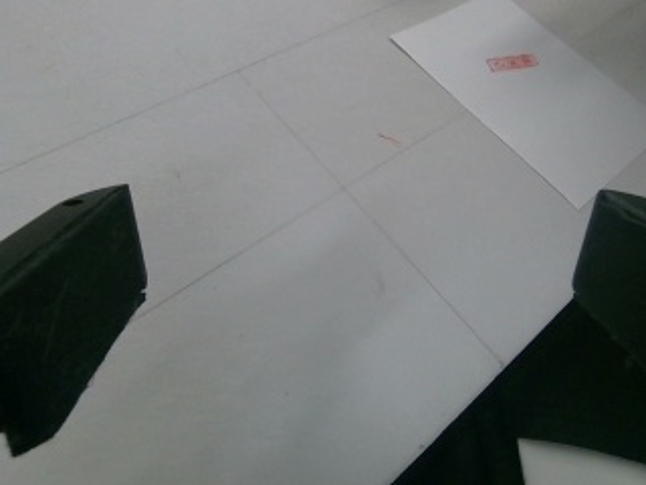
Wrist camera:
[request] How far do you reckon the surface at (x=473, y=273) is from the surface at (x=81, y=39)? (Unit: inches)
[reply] 9.3in.
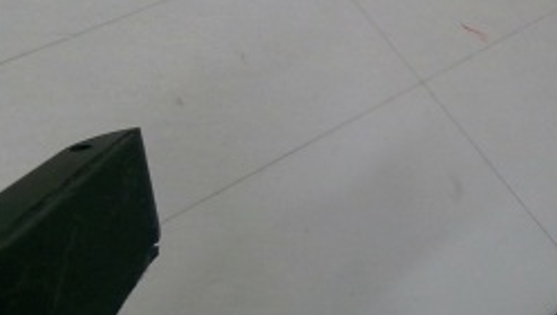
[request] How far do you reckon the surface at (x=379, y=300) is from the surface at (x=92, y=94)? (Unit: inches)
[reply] 5.4in.
